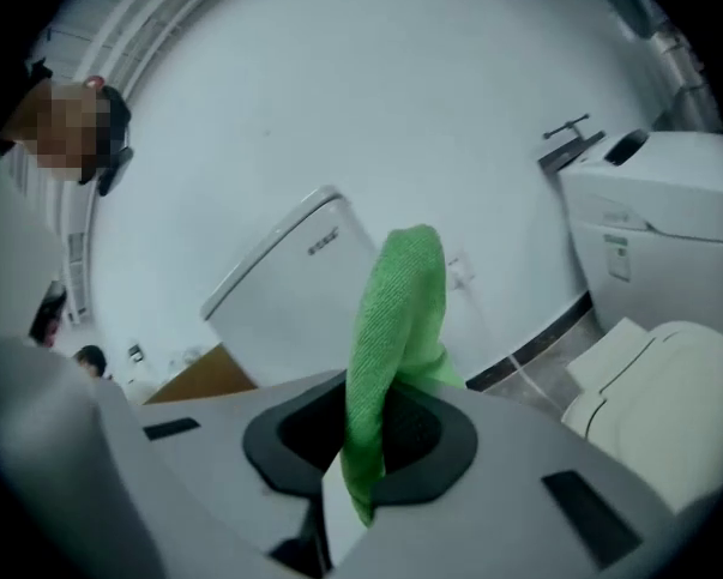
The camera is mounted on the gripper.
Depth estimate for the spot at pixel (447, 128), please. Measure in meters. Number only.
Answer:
0.316
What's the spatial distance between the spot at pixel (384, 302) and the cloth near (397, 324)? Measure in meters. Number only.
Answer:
0.012
